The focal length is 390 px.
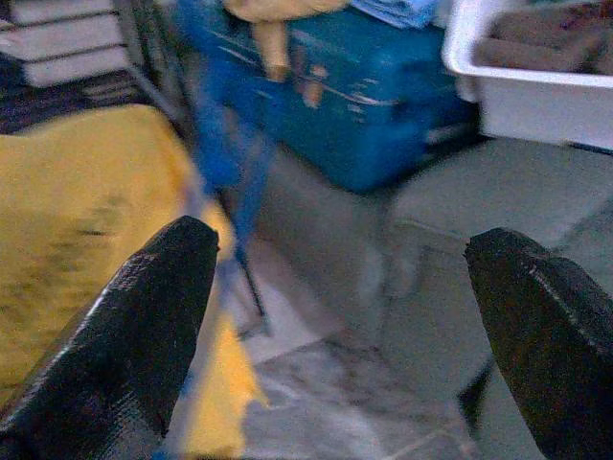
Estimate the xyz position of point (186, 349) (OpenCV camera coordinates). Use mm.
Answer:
(-26, 26, 80)

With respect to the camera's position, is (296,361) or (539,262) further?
(296,361)

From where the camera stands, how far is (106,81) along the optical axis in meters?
1.05

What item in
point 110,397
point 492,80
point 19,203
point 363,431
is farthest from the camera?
point 363,431

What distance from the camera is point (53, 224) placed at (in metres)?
0.24

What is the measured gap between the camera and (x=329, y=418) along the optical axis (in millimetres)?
786

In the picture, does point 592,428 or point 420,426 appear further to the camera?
point 420,426

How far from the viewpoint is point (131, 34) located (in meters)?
0.89

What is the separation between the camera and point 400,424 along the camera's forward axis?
30.43 inches

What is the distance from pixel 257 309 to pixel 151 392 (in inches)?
33.57

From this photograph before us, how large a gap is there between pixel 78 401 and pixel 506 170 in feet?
1.81

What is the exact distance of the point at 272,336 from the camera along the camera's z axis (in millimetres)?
912

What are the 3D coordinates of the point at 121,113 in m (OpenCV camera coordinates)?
(-0.155, -0.092, 0.309)

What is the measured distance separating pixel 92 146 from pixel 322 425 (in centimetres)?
70.6

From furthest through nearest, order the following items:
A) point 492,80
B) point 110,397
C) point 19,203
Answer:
point 492,80
point 19,203
point 110,397

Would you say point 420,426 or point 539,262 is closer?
point 539,262

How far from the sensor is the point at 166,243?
0.264ft

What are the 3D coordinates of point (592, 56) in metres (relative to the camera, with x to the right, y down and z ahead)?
(0.339, -0.207, 0.462)

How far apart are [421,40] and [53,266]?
52.2 centimetres

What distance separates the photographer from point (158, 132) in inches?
13.79

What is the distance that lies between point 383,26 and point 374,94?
11.2cm

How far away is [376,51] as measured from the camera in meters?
0.52

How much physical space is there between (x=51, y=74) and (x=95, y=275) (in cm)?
103.3
